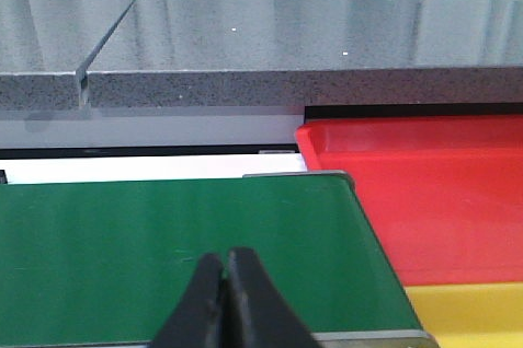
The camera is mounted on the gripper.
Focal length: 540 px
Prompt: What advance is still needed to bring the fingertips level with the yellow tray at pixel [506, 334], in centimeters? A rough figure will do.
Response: about 18 centimetres

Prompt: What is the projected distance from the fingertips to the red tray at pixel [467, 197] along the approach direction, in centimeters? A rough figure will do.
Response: about 34 centimetres

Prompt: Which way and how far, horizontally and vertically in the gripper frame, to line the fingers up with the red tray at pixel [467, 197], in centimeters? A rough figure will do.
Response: 21 centimetres right, 14 centimetres down

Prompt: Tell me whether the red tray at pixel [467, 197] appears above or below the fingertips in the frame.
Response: above

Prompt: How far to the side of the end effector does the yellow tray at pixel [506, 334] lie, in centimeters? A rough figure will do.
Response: 17 centimetres right

